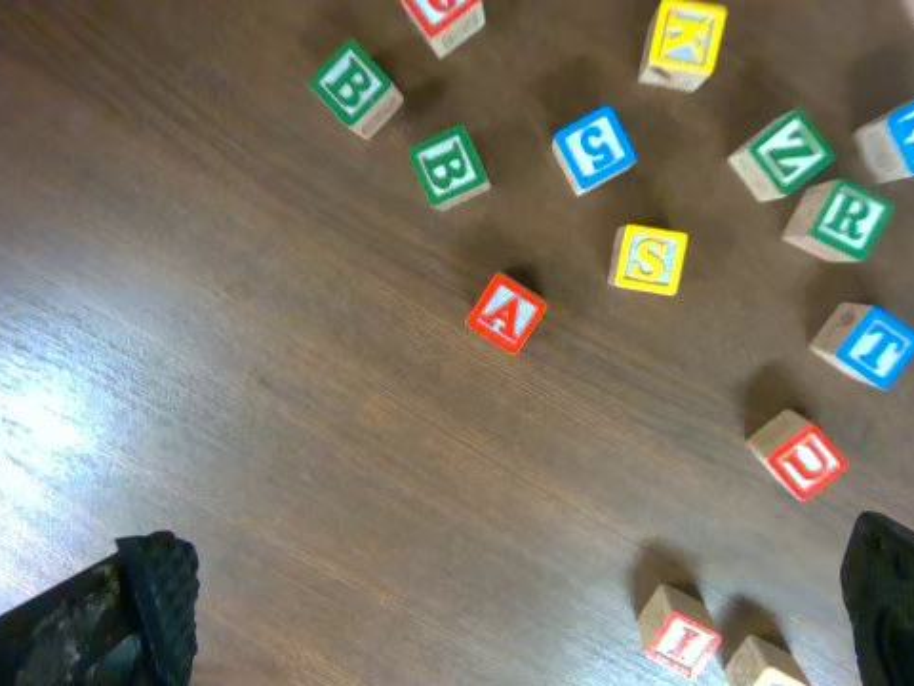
Input: Would a 500 millimeters advance of the TCP along its approach vector fall short of the green cube at pixel 452,174? Format: JSON
Output: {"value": false}
Input: Compute the x-y correction (tool frame, no approach) needed to point the gripper at the green cube at pixel 452,174. Answer in millimetres. Format: JSON Positive means right and down.
Output: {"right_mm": -24, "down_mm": -15}
Input: Please report the up or down distance, in the wrist camera image, between the gripper's pointing line and the blue cube at pixel 596,155. Answer in millimetres. Format: JSON Positive means down.
Output: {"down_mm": -24}
Input: Along the approach vector, what's the offset from the TCP to the blue cube at pixel 596,155? Answer in millimetres. Format: JSON
Output: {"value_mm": 232}
Input: My fingers vs the blue cube at pixel 596,155: how far apart, left to right? Answer in millimetres. Format: JSON Use signs: + is right.
Output: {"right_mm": 45}
